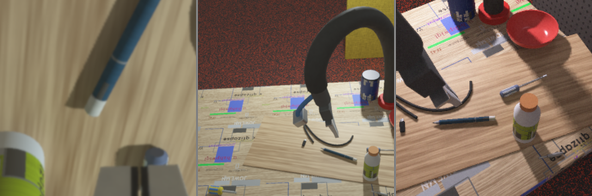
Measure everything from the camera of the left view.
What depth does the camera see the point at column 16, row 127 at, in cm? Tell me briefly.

Close to 27.6 cm.

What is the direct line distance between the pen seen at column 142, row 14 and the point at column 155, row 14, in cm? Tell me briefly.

Around 1.5 cm.

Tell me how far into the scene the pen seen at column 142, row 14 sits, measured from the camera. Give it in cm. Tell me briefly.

22.7 cm or so.

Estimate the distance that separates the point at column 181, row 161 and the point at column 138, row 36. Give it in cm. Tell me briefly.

Approximately 11.8 cm.

